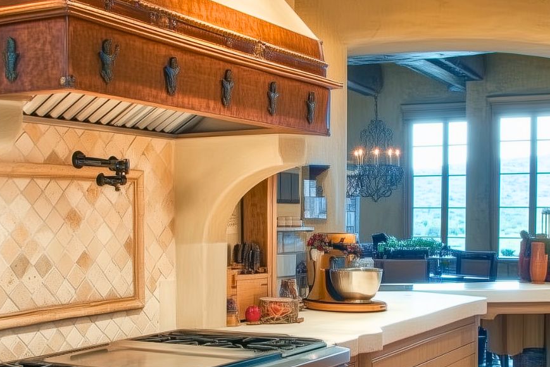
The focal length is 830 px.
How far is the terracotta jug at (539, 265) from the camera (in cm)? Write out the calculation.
Edges: (538, 240), (538, 284)
Physical size: about 30.3 cm
Apparent size = 284 - 240 = 44 px
Distance = focal length * physical size / apparent size = 830 * 30.3 / 44 = 571.6 cm
